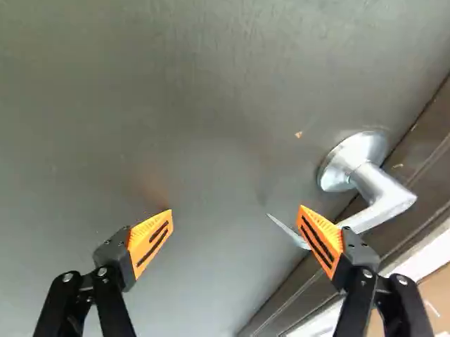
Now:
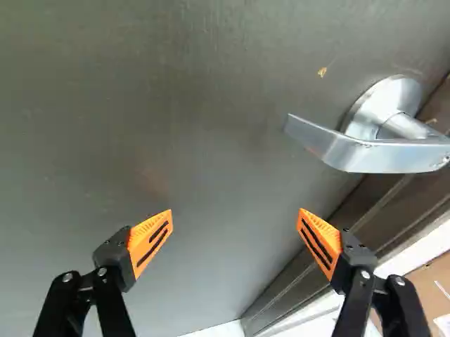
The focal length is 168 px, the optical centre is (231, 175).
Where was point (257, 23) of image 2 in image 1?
[244, 102]
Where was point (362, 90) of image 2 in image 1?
[334, 144]
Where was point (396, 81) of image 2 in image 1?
[364, 137]
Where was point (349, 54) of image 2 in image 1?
[321, 119]
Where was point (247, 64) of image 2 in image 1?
[236, 130]
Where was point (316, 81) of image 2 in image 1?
[293, 139]
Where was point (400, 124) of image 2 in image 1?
[368, 173]
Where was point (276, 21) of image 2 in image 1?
[260, 100]
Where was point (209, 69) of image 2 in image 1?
[204, 133]
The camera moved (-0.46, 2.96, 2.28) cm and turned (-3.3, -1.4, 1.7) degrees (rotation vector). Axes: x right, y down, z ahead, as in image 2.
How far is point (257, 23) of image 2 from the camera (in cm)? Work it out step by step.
In image 1: (244, 102)
Lens distortion: small
Corrected for the turn = (244, 102) rotated by (3.3, 1.4, -1.7) degrees = (246, 90)
Disparity in y = 90 - 23 = 67 px
Pixels from centre = 90 - 175 = -85 px
Depth = (focal length * move down - pixels from centre * move ahead) / disparity = (168 * 2.96 - (-85) * 2.28) / 67 = (497.28 - (-193.8)) / 67 = 691.08 / 67 = 10.3 cm
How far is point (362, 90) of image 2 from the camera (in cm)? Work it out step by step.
In image 1: (334, 144)
Lens distortion: small
Corrected for the turn = (334, 144) rotated by (3.3, 1.4, -1.7) degrees = (340, 130)
Disparity in y = 130 - 90 = 40 px
Pixels from centre = 130 - 175 = -45 px
Depth = (focal length * move down - pixels from centre * move ahead) / disparity = (168 * 2.96 - (-45) * 2.28) / 40 = (497.28 - (-102.6)) / 40 = 599.88 / 40 = 15.0 cm
